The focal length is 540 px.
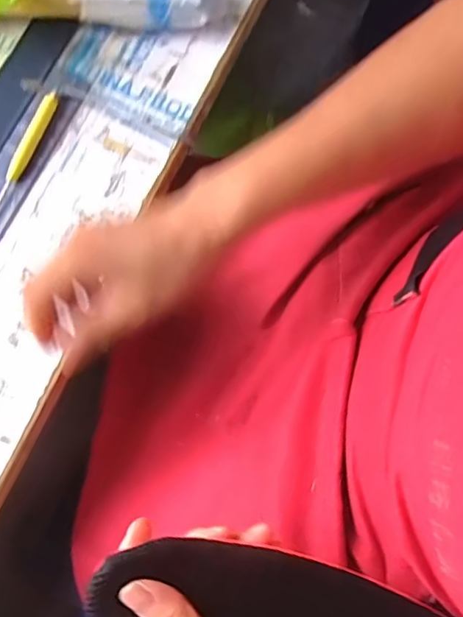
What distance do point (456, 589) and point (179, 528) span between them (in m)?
0.22

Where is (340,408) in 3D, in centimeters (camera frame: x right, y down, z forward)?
(7.9, 7.3, 38.5)

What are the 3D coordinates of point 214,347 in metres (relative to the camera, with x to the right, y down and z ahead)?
(-0.015, 0.037, 0.487)

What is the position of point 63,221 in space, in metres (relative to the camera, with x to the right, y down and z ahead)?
(-0.130, -0.065, 0.433)

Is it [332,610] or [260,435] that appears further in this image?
[260,435]

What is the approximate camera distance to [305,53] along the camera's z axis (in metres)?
0.78

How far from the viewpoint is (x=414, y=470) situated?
30.6cm

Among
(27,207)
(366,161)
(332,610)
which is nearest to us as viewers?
(332,610)

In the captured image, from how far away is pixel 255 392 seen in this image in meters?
0.48

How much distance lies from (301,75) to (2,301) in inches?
22.72

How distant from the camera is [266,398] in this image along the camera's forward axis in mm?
470

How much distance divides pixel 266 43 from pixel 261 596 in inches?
28.12

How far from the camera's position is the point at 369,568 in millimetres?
350

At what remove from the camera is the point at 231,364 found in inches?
19.07

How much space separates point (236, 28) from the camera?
47.4 cm

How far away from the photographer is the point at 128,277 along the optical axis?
0.32m

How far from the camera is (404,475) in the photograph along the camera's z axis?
0.31 m

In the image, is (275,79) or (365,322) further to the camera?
(275,79)

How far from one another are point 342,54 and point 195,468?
0.60 meters

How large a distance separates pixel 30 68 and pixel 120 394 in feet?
0.92

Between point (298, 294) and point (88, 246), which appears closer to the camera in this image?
point (88, 246)

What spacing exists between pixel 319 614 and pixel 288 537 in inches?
3.25

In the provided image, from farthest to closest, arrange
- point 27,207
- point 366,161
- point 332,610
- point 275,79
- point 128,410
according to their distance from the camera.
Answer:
point 275,79
point 128,410
point 27,207
point 366,161
point 332,610
